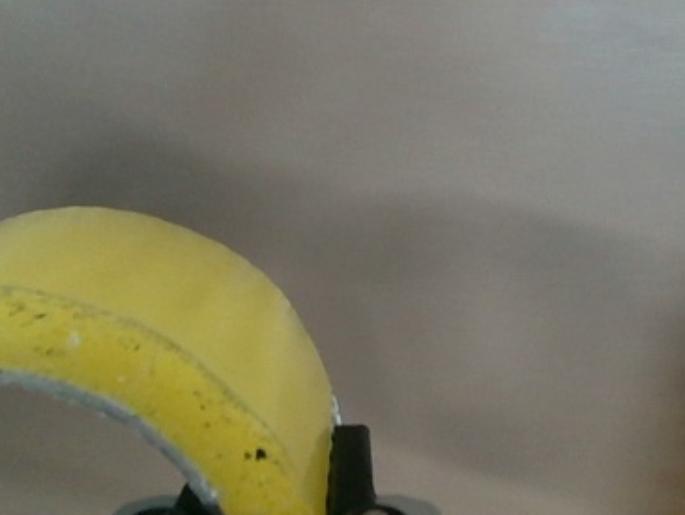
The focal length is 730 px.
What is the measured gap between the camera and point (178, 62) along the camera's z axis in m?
0.273

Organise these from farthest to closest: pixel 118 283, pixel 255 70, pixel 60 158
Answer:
pixel 60 158
pixel 255 70
pixel 118 283

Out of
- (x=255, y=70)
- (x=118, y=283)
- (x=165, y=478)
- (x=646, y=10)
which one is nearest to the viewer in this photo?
(x=118, y=283)

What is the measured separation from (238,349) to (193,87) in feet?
0.565

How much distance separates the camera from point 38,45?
0.911ft

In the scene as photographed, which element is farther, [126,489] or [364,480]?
[126,489]

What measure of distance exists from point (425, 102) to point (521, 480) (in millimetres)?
160

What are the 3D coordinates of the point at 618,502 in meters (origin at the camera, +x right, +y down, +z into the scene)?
(0.111, 0.099, 0.301)

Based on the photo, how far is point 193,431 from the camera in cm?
11.9

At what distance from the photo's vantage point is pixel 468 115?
26.5 centimetres

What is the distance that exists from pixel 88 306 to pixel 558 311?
8.17 inches

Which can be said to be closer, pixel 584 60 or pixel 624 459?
pixel 584 60

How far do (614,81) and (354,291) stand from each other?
12.5 cm

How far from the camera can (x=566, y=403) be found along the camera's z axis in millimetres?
292

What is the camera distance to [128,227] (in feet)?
0.489

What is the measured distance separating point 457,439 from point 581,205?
108 millimetres

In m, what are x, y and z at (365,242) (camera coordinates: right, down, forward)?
(0.009, -0.006, 0.285)

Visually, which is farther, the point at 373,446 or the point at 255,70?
the point at 373,446

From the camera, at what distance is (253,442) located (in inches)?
4.71

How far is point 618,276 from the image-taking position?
274 millimetres

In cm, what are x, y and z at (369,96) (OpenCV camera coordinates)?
(1.0, -6.0, 26.8)

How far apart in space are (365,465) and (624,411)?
0.592ft

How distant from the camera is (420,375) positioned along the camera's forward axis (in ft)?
0.979
